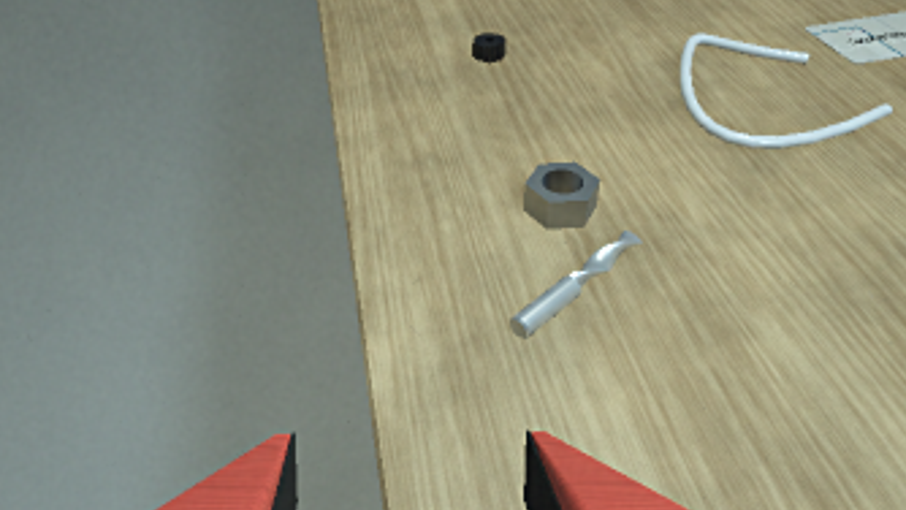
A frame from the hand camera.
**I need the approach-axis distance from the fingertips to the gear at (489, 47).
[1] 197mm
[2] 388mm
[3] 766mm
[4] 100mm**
2

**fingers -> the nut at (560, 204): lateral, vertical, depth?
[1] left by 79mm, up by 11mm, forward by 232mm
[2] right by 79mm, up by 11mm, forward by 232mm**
2

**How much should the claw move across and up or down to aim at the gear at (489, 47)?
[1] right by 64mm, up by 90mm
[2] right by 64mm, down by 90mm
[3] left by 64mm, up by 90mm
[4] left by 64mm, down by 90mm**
1

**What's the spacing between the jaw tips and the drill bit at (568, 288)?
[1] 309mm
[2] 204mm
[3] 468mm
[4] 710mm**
2

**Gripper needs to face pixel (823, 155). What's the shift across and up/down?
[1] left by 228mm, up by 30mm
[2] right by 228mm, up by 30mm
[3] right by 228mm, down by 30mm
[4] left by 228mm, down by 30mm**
2

